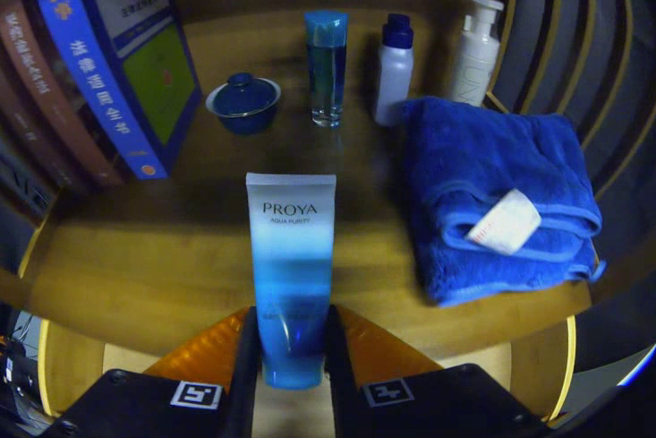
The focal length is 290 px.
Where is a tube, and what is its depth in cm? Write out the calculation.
Position in the image: (288, 197)
Opposite edges: (254, 280), (331, 282)
Apparent size = √((331 − 254)² + (282 − 280)²) = 77 px
Actual size ≈ 3.0 cm
Depth = focal length × actual size ÷ apparent size = 290 × 3.0 ÷ 77 = 11.3 cm
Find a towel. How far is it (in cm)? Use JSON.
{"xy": [483, 152], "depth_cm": 16.9}
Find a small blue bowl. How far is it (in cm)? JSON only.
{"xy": [240, 100], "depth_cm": 26.9}
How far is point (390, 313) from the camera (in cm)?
17.6
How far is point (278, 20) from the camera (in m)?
0.282
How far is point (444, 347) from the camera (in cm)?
15.2
